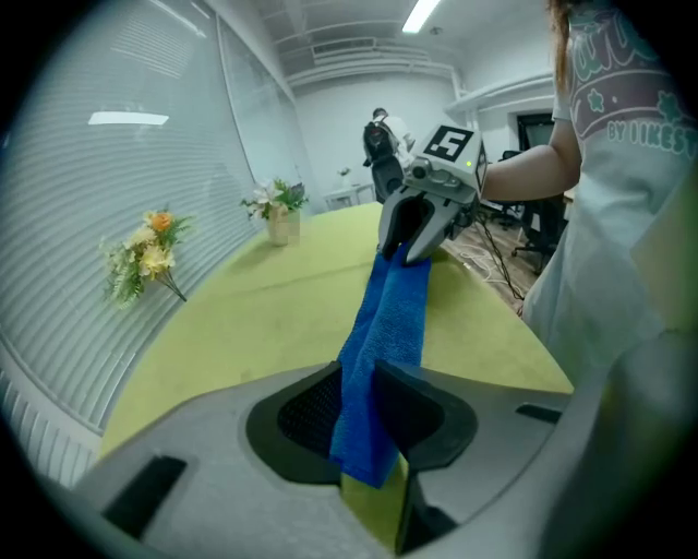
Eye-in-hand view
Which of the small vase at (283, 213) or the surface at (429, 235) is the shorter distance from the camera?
the surface at (429, 235)

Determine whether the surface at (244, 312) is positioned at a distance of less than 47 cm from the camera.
yes

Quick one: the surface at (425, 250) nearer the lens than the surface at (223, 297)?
yes

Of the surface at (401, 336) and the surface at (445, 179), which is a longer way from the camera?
the surface at (445, 179)

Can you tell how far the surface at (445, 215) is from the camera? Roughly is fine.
17 cm

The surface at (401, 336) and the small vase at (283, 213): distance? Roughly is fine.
43 cm

